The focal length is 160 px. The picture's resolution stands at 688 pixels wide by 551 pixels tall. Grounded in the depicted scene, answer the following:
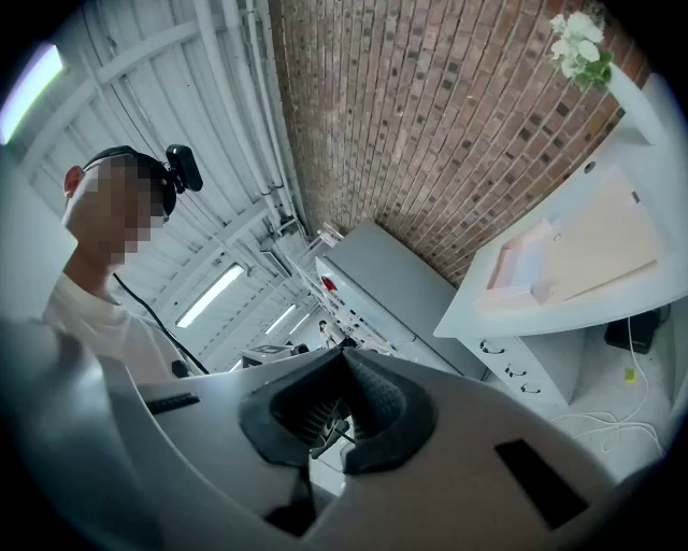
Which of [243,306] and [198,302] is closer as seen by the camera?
[198,302]

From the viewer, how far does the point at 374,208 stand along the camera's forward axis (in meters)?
1.262

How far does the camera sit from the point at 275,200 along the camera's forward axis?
5.994ft

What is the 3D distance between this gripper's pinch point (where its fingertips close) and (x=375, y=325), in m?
1.299

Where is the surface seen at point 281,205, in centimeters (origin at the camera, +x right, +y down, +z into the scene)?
(-85.9, -89.7, 200.9)

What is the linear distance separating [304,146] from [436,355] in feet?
6.468

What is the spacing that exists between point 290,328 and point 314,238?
122.90 inches

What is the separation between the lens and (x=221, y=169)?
4.293 ft

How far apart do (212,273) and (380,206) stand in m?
2.616

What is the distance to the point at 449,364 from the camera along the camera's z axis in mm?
891

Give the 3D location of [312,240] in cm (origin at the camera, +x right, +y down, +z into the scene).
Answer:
(-63.0, -60.0, 304.5)

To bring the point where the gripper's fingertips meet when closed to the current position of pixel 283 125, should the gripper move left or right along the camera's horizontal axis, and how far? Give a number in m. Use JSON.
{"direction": "left", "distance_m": 0.562}

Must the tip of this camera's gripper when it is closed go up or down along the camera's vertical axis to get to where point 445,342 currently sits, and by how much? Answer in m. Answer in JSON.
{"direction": "down", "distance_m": 0.428}

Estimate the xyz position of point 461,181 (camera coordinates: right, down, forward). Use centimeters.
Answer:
(57.3, -44.6, 63.8)

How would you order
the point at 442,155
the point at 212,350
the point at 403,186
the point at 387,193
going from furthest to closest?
the point at 212,350, the point at 387,193, the point at 403,186, the point at 442,155

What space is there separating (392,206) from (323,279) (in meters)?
0.786

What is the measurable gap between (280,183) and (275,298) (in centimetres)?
337.5

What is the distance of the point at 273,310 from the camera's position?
453.5 cm

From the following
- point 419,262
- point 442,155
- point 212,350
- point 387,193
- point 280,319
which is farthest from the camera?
point 280,319

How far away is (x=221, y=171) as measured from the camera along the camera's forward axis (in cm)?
132.4

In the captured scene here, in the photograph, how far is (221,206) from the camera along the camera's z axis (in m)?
1.612

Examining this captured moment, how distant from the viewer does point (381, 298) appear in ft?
3.443

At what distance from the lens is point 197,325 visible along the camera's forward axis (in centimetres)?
257.9

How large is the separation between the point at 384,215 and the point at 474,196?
0.694 m

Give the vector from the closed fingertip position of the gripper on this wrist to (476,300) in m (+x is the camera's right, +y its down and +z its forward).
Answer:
(0.524, 0.061, 0.426)

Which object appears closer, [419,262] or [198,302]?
[419,262]

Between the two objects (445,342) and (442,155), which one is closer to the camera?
(442,155)
